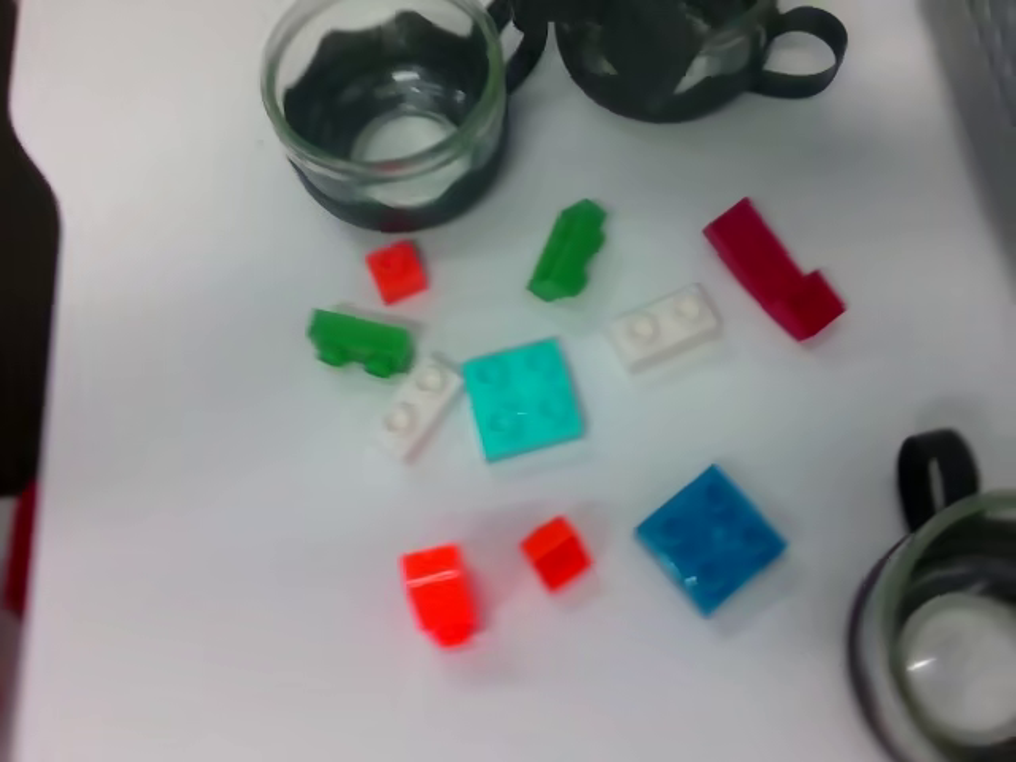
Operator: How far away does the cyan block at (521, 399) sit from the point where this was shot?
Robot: 29.9 centimeters
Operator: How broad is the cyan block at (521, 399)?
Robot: 3.3 centimeters
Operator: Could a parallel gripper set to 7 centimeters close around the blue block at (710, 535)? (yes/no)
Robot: Yes
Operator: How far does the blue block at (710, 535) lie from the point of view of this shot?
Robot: 27.8 centimeters
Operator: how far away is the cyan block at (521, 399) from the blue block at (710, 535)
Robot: 7.0 centimeters
